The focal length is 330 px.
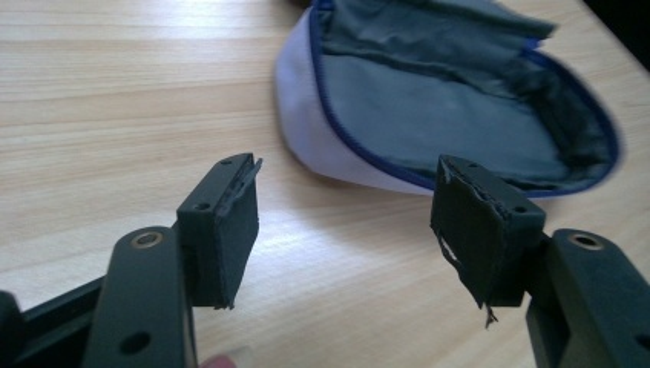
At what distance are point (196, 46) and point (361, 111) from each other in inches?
4.03

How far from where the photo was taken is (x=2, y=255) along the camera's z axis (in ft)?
0.388

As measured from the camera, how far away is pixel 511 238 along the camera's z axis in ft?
0.243

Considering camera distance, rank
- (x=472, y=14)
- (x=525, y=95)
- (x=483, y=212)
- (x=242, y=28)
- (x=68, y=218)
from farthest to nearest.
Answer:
(x=525, y=95), (x=472, y=14), (x=242, y=28), (x=68, y=218), (x=483, y=212)

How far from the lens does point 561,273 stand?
0.065m

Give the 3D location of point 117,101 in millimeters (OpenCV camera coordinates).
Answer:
(-100, -40, 160)

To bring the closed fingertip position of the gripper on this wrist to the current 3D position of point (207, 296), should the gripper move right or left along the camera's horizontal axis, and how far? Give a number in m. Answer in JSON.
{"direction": "left", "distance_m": 0.033}

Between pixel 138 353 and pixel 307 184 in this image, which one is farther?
pixel 307 184

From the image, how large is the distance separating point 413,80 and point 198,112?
0.147 meters

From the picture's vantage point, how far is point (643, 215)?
0.886 feet

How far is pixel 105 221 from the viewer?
134mm

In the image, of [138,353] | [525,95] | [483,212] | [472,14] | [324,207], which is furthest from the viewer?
[525,95]

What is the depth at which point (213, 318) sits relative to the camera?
0.433 feet

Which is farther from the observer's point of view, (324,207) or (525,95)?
(525,95)

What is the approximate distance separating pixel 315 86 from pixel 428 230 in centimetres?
10.1

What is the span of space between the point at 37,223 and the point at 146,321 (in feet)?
0.362

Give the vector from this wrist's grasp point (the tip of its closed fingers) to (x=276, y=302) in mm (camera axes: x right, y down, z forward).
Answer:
(-25, 56, 35)

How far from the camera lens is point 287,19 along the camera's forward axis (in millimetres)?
229

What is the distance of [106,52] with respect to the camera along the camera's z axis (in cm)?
16.9

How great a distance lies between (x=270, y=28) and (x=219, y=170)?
6.35 inches

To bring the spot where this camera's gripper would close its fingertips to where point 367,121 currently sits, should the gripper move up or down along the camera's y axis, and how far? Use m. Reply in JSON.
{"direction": "up", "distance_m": 0.033}

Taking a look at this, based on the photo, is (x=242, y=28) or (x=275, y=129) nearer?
(x=275, y=129)

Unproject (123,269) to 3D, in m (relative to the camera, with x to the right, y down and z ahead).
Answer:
(-0.039, 0.016, 0.063)

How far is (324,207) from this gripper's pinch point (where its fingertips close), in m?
0.066

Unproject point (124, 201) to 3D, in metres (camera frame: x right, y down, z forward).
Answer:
(-0.085, 0.007, 0.140)

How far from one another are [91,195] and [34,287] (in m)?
0.038

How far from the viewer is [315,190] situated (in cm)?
17.4
